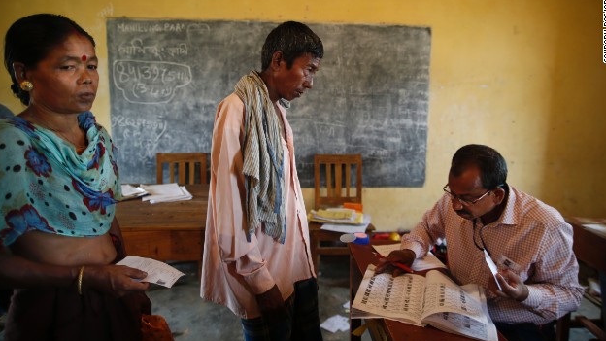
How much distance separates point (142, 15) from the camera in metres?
3.38

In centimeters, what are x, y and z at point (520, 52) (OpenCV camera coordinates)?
(208, -113, 358)

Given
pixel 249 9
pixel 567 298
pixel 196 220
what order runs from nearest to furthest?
pixel 567 298 → pixel 196 220 → pixel 249 9

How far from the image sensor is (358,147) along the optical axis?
3634mm

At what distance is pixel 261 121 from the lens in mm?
1196

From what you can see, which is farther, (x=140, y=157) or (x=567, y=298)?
(x=140, y=157)

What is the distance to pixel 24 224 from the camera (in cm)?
80

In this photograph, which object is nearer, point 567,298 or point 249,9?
point 567,298

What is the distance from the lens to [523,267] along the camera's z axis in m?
1.24

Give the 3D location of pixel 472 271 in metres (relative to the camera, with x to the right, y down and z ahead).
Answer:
(0.62, 0.37, 1.37)

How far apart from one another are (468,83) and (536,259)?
2.77m

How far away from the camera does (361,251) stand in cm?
160

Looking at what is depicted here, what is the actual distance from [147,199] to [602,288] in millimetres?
2677

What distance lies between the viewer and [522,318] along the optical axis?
1.25 meters

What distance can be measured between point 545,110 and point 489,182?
305 centimetres

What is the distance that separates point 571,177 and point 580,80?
0.95 metres

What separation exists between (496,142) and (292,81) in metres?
3.09

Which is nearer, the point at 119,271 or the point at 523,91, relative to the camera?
the point at 119,271

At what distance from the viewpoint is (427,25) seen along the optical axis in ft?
11.5

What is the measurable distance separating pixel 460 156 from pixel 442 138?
2545 millimetres

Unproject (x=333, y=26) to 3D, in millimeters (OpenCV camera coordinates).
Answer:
(284, -1338, 3462)

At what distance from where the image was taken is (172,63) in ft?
11.3

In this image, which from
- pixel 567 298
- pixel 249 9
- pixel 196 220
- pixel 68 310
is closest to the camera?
pixel 68 310
